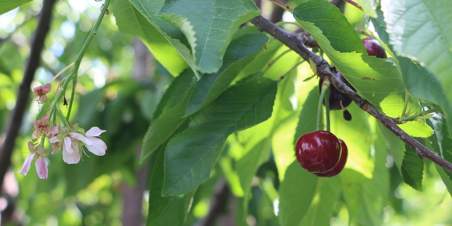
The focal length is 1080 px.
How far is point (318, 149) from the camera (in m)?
0.572
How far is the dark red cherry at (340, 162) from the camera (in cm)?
60.0
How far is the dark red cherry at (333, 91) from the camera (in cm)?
59.5
